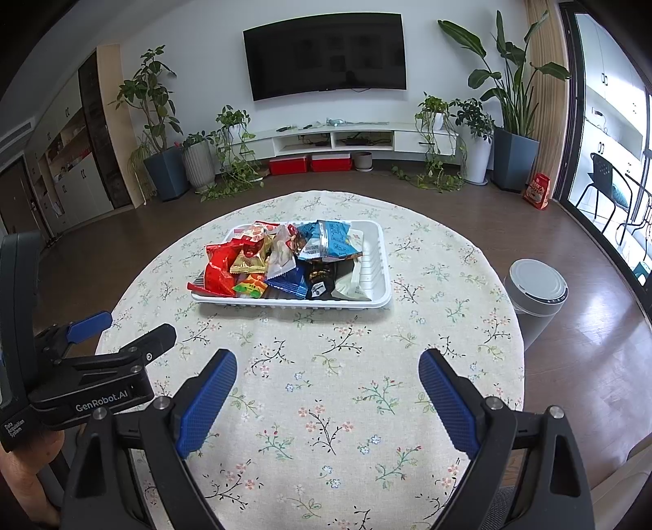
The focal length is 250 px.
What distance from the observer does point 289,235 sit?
14.59 inches

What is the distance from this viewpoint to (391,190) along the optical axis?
1.707 m

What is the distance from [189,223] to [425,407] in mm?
1975

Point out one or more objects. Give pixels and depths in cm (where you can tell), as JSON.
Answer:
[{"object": "floral cloth", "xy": [326, 387], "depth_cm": 24.9}, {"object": "blue-white bag", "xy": [326, 243], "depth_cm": 31.8}, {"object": "TV", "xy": [326, 55]}, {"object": "white round bin", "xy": [536, 292], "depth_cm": 51.2}, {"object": "white tray", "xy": [377, 261], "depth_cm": 36.1}, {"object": "big red bag", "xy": [218, 267], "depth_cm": 32.1}]

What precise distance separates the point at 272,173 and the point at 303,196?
1.820 m

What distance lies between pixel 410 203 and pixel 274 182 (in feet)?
3.796

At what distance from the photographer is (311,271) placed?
0.338m

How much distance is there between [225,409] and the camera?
23.1 centimetres

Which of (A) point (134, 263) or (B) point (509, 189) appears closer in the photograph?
(A) point (134, 263)

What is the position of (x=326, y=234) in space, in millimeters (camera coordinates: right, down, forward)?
(-1, -64, 323)

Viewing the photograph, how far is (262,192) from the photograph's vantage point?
1.882m

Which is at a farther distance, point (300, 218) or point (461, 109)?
point (461, 109)

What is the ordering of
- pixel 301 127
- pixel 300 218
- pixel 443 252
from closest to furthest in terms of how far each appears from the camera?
pixel 443 252, pixel 300 218, pixel 301 127

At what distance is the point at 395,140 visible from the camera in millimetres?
1681

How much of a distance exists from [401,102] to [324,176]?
0.997 m

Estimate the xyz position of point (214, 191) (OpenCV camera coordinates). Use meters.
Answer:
(-1.028, -0.847, 2.014)

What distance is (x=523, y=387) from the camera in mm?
206

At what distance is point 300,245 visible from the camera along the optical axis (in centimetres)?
34.8
